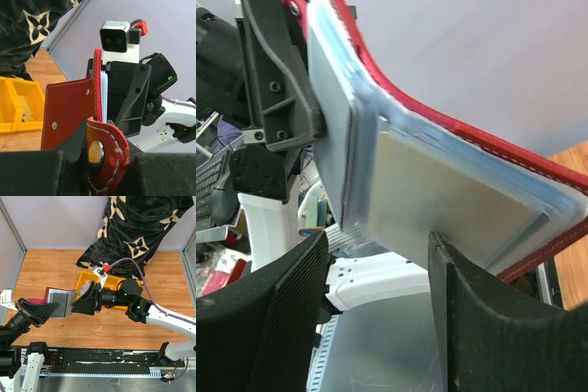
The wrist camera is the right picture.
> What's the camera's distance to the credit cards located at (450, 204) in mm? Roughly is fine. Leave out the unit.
126
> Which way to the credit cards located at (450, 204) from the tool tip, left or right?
right
